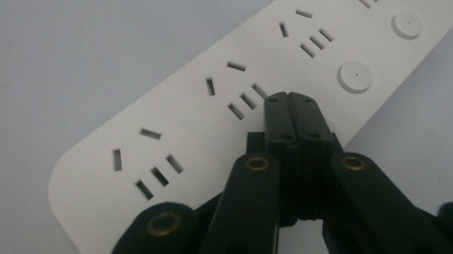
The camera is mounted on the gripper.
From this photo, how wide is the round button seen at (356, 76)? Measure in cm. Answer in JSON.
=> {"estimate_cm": 1.5}
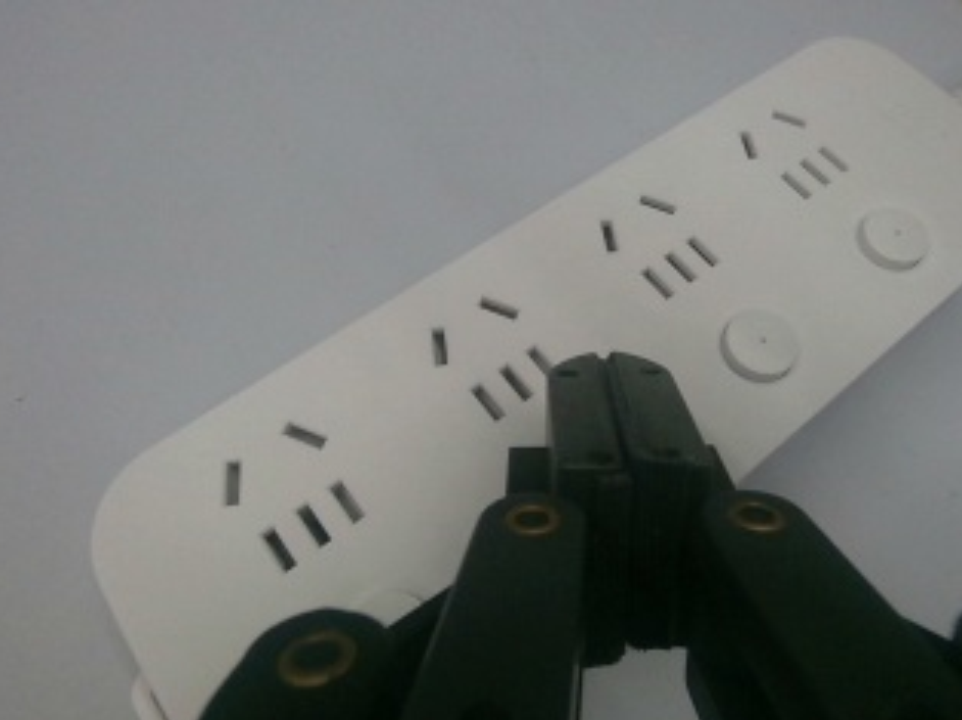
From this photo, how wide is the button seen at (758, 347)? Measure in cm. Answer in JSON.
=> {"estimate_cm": 1.5}
